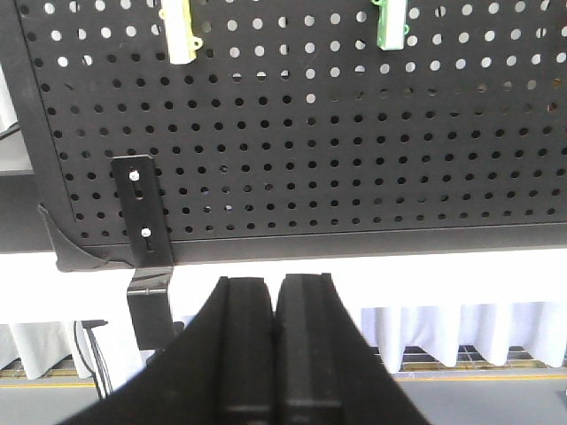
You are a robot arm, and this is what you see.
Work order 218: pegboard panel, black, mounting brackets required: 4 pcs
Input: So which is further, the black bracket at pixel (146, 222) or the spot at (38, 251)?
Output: the spot at (38, 251)
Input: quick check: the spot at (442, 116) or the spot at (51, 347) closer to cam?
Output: the spot at (442, 116)
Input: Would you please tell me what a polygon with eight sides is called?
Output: A polygon with eight sides is called an octagon.
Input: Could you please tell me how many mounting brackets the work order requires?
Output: The work order requires 4 pcs of mounting brackets.
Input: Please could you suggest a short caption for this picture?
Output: Gripper facing a black pegboard
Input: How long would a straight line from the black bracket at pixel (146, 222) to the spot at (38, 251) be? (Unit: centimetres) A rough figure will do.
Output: 12 cm
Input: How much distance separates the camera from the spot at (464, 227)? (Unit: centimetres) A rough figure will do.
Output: 33 cm
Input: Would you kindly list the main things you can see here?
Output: Black perforated panel, black bracket, yellow and green pieces, white surface, dark gripper
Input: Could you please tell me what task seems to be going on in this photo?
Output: The gripper seems to be facing a black perforated panel, but no clear task is under way.
